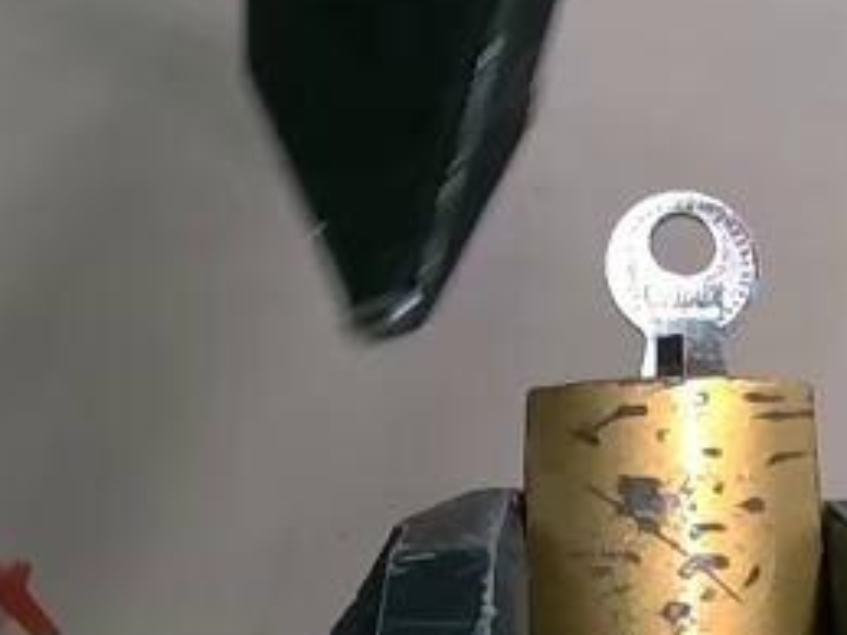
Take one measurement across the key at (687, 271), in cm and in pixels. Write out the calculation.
Physical span ≈ 1.3 cm
Endpoints: (616, 300), (753, 245)
Apparent span = √((753 - 616)² + (300 - 245)²) = 148 px
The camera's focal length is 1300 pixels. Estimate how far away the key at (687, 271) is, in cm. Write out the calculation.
Distance = focal length × physical span / apparent span = 1300 × 1.3 / 148 = 11.4 cm
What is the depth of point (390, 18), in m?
0.104
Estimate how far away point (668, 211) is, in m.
0.117
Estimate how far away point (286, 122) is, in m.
0.107
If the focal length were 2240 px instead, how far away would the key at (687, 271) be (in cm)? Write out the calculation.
Distance = focal length × physical span / apparent span = 2240 × 1.3 / 148 = 19.7 cm
